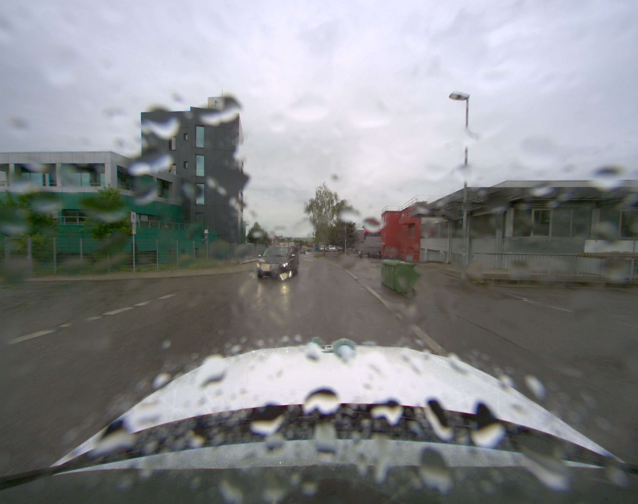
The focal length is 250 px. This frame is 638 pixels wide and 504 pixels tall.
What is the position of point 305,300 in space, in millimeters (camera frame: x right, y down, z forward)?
(-411, 1471, 7872)

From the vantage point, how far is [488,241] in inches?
759

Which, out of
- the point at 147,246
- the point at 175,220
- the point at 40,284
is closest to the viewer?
the point at 40,284

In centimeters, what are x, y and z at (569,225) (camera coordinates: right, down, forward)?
(1691, -177, 1656)

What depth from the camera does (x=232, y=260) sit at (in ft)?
81.2

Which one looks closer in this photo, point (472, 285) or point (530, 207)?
point (472, 285)

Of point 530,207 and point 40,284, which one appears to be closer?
point 40,284

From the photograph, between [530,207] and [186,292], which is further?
[530,207]

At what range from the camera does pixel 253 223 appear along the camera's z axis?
67.5 metres

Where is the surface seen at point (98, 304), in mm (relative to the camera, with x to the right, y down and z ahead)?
(-6466, 1539, 7756)

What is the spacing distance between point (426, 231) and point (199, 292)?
33124mm

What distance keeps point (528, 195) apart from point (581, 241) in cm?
666

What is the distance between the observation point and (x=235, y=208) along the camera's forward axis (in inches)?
1487

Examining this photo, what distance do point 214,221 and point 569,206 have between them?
37.8 m

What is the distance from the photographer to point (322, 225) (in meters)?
47.2

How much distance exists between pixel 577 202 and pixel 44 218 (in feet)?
119

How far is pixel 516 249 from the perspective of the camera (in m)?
17.0

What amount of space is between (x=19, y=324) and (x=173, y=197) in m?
34.7

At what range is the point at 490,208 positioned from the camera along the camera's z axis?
62.6 feet

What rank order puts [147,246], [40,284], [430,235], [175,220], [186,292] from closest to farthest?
[186,292]
[40,284]
[147,246]
[430,235]
[175,220]

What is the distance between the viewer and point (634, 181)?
1578 centimetres

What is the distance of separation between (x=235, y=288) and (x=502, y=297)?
966cm

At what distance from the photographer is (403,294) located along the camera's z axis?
8.62 m
